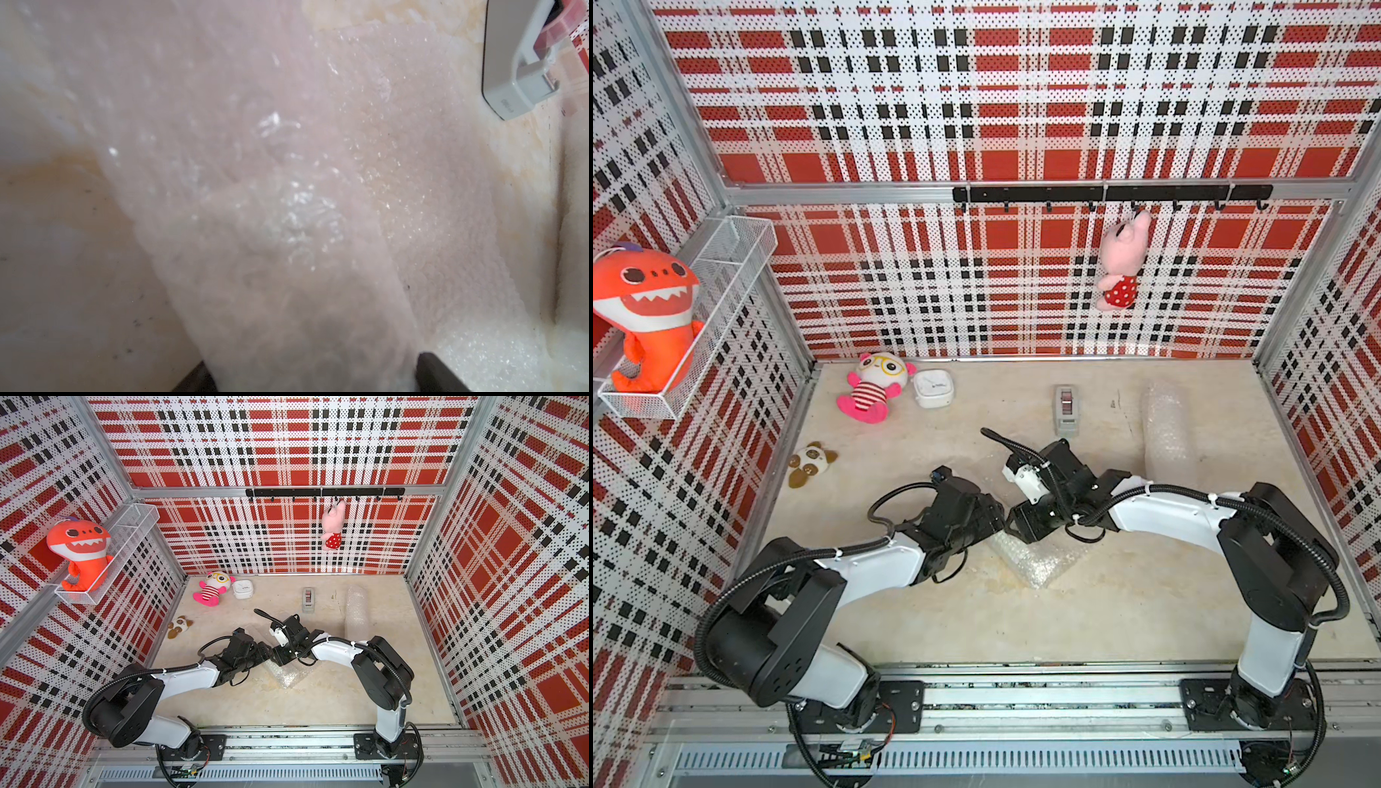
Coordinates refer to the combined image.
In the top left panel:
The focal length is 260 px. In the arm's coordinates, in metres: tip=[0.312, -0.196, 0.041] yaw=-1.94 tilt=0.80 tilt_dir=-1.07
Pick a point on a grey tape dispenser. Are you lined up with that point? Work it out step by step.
Grey tape dispenser: pixel (518, 69)
Spot straight below the gripper: (283, 344)
Gap right in the image ≈ 0.199 m
Gap up in the image ≈ 0.186 m
Image right, in the arm's axes = (cos(yaw), sin(yaw)) = (cos(-1.94), sin(-1.94)) = (-0.361, -0.933)
Image up, in the arm's axes = (-sin(yaw), cos(yaw)) = (0.933, -0.361)
Move = gap right · image right + gap up · image up = 0.199 · (-0.361, -0.933) + 0.186 · (0.933, -0.361) = (0.102, -0.253) m
New position = tip + move = (0.312, -0.196) + (0.102, -0.253) = (0.414, -0.449) m
Distance to move = √(0.102² + (-0.253)²) = 0.273 m
Lined up (within 0.02 m)? 0.273 ≥ 0.02, so no
